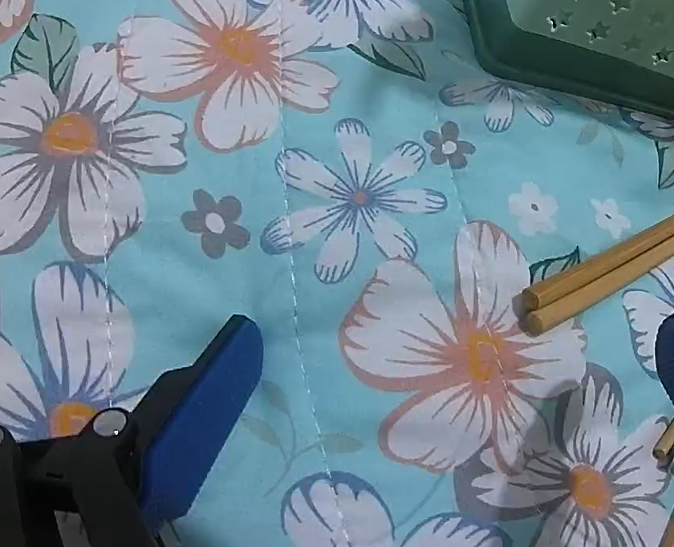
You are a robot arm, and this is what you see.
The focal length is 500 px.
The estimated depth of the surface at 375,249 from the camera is 13.3 cm.
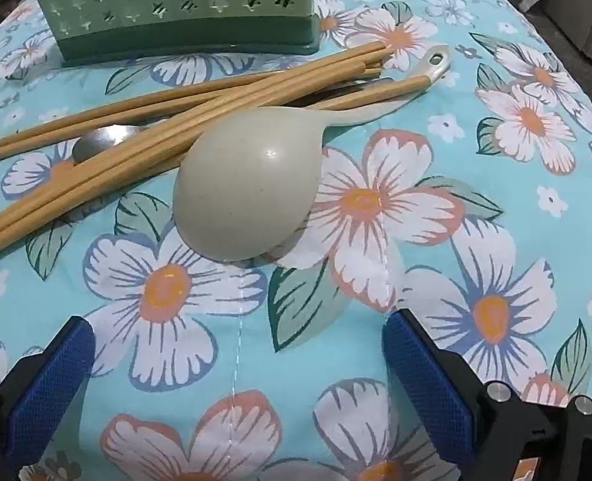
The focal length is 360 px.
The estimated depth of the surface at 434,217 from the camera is 13.1 cm.
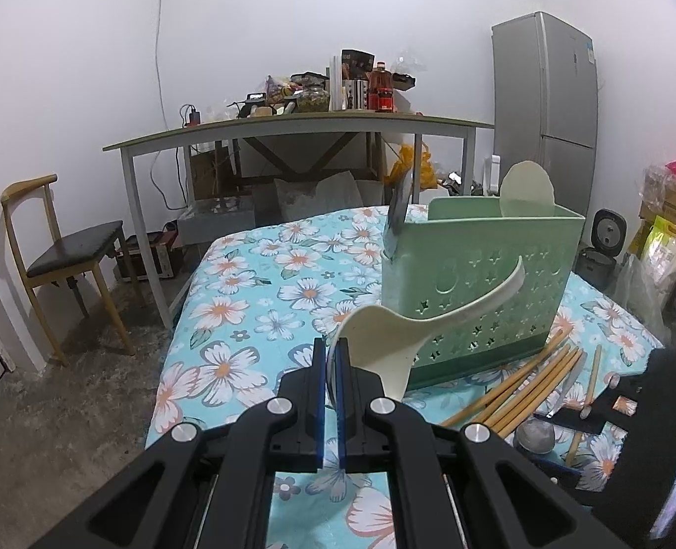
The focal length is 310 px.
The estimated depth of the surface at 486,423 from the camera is 19.0 cm.
